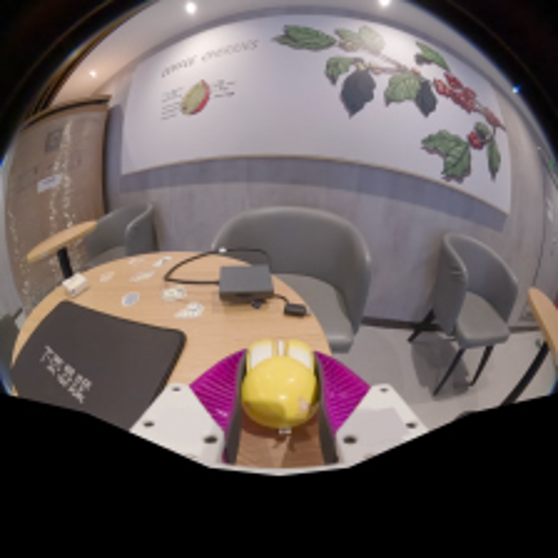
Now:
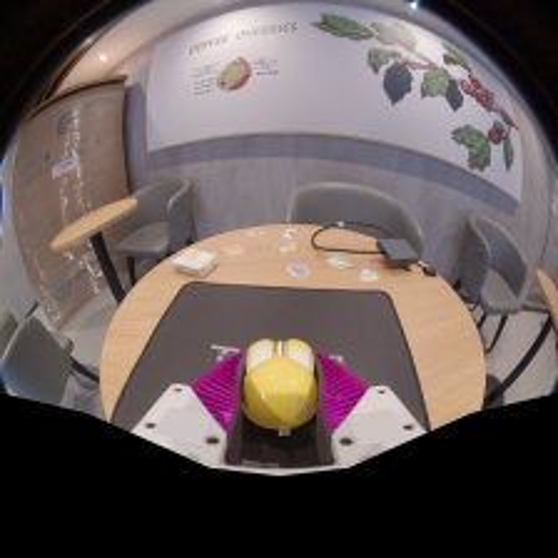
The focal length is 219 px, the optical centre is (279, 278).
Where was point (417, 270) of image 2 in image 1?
[275, 307]
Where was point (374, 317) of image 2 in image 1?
[145, 359]
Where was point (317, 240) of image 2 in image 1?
[180, 268]
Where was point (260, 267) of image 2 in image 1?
[108, 294]
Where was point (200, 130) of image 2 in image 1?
[164, 155]
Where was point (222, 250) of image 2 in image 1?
[100, 276]
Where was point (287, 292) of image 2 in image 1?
[102, 318]
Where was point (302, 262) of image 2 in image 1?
[141, 292]
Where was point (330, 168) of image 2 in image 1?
[283, 191]
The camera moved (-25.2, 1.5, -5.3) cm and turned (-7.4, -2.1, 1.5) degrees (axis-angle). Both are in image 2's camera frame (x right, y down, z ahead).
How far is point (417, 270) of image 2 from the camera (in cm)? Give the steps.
Match in image 1: (275, 307)
Lens distortion: too large to triangulate
Depth ≈ 35.3 cm
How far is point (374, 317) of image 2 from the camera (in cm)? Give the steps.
Match in image 1: (145, 359)
Lens distortion: too large to triangulate
Depth ≈ 25.4 cm
